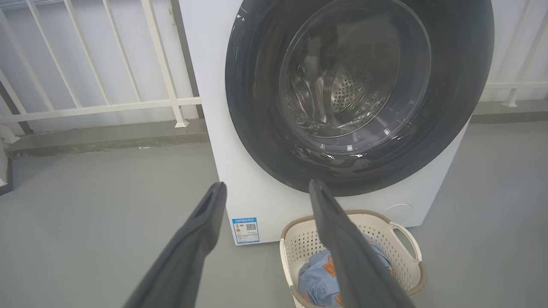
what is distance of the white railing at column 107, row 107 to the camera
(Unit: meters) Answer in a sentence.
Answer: The white railing at column 107, row 107 is at a depth of 1.149 m.
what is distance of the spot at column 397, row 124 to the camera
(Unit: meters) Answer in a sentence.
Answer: The spot at column 397, row 124 is at a depth of 0.468 m.
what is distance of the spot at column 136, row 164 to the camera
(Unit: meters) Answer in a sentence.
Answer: The spot at column 136, row 164 is at a depth of 1.073 m.
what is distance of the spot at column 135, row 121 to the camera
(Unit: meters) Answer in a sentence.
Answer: The spot at column 135, row 121 is at a depth of 1.302 m.
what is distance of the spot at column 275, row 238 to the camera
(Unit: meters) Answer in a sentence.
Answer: The spot at column 275, row 238 is at a depth of 0.614 m.
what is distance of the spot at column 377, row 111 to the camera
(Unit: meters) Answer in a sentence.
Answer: The spot at column 377, row 111 is at a depth of 0.485 m.
